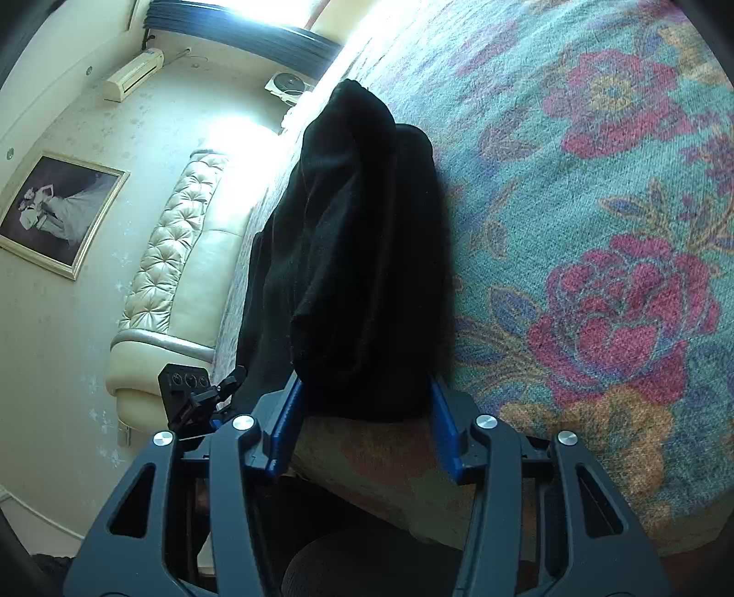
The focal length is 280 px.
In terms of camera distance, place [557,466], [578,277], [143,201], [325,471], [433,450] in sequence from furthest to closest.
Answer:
[143,201] → [325,471] → [433,450] → [578,277] → [557,466]

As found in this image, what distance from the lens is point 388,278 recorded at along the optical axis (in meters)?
0.113

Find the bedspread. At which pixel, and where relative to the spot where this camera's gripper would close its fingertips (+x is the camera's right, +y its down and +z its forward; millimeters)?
[596, 229], offset (77, -60, -58)

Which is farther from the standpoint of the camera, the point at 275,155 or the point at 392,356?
the point at 275,155

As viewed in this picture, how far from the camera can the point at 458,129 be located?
14.9 cm

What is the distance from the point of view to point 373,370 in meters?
0.112

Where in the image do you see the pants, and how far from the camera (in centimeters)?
(362,256), 11.2 centimeters

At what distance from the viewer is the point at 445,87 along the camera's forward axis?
6.81 inches

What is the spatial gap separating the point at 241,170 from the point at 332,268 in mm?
1777

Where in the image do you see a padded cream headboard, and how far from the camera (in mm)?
(174, 256), 1187 mm

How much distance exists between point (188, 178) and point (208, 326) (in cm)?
98.4

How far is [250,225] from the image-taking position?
4.289ft

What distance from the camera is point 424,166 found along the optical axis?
131 millimetres

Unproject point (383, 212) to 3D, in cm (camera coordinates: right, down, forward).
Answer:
(0.7, -3.6, 11.5)

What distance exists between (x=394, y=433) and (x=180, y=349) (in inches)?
48.58

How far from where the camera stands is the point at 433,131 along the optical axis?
17.2 cm

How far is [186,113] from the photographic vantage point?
169.4 centimetres

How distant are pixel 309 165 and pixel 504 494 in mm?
153

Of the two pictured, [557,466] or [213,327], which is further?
[213,327]

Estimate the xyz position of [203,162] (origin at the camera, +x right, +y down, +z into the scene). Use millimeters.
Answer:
(-1057, -878, 1439)
